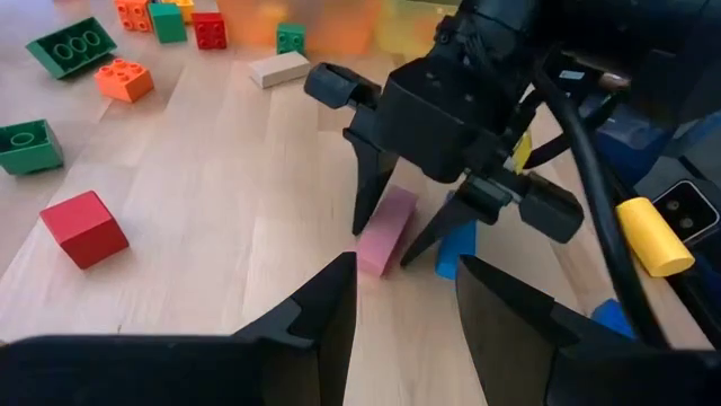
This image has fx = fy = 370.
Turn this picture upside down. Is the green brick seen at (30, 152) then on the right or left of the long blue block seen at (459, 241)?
right
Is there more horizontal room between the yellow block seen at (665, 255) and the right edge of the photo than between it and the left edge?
no
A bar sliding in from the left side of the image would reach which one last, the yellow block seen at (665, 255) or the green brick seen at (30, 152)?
the yellow block
